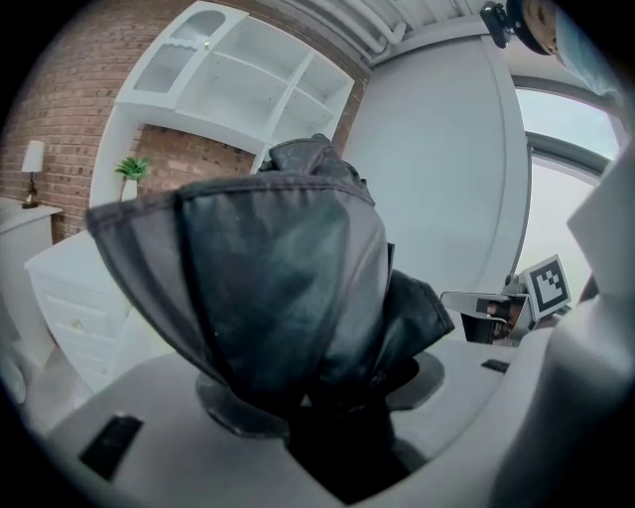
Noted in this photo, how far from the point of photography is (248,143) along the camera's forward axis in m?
0.581

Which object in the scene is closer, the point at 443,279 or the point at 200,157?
the point at 443,279

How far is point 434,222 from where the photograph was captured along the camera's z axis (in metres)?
0.555

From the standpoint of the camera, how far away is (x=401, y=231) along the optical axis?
2.216 ft

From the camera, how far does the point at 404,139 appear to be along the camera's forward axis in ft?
2.229

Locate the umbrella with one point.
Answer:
[268,297]

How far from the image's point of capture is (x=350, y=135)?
1.039 meters

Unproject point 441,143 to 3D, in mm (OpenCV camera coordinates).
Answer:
(603, -539, 517)

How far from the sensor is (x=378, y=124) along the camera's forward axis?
831 mm

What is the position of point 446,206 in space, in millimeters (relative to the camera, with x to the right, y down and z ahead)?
(548, -195, 511)

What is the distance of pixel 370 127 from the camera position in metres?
0.884

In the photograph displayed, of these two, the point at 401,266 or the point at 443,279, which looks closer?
the point at 443,279

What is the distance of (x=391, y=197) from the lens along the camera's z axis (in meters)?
0.736

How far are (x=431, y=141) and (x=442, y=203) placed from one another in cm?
36.7

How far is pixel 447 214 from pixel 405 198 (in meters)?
0.227

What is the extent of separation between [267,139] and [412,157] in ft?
2.388

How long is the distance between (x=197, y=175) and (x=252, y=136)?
0.430 meters

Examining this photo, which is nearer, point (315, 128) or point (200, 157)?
point (200, 157)
